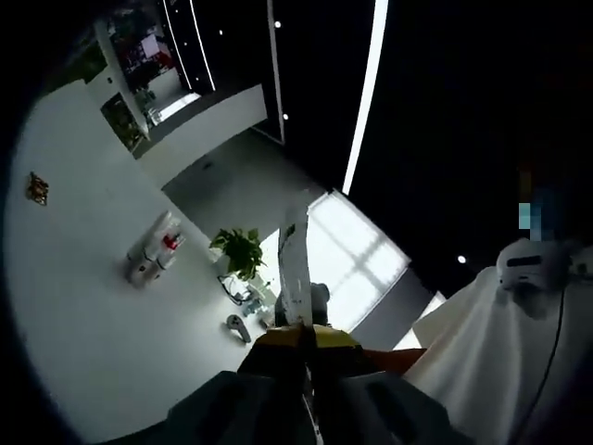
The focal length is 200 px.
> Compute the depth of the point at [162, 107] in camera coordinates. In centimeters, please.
approximately 330.8 cm
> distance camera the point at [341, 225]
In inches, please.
approximately 115.3 in
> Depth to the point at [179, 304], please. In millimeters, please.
approximately 437 mm
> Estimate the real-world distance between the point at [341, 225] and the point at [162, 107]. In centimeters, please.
approximately 542.3 cm
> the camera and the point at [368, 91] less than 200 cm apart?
yes
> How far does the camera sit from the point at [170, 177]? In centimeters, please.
approximately 237.9 cm
